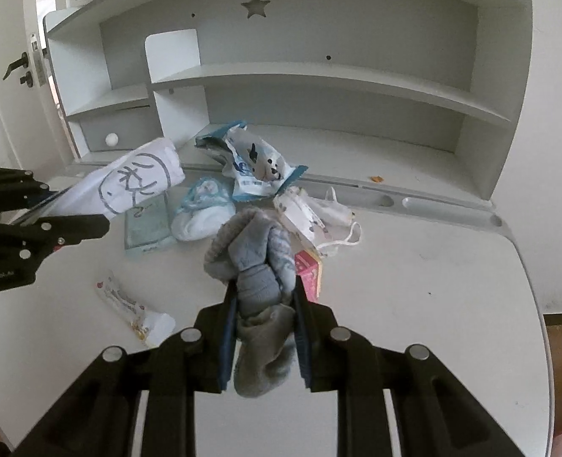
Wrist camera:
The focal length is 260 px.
Q1. Judge whether pixel 328,202 lies more than 0.59 m away from the camera. True or false?
A1. False

Q2. What distance separates pixel 313,61 from the camera (metres)?
A2. About 0.354 m from the camera.

Q3. Which is nearer in depth, pixel 215,205 or pixel 263,237?
A3. That would be pixel 263,237.

